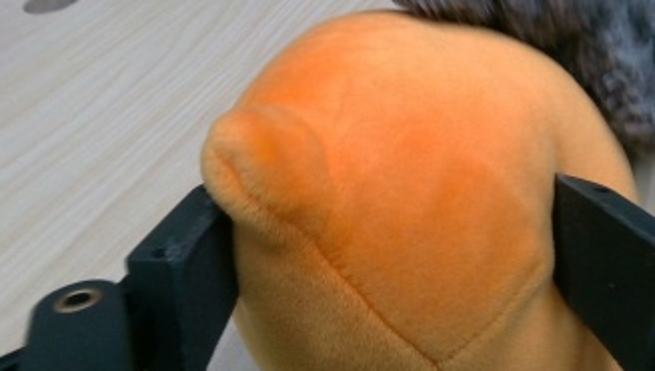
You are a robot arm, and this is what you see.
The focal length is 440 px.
Input: Can you tell how far the spot at pixel (333, 207) is from the camera?
[A] 53 mm [B] 106 mm [C] 75 mm [D] 151 mm
Output: [C]
Input: Quick one: how much further out is the spot at pixel (225, 103) than the spot at pixel (569, 325)?
[A] 381 mm [B] 84 mm [C] 179 mm
Output: [C]
Input: Estimate the real-world distance between the spot at pixel (333, 207) and the spot at pixel (475, 261).
[A] 7 mm [B] 27 mm [C] 14 mm [D] 51 mm
Output: [B]
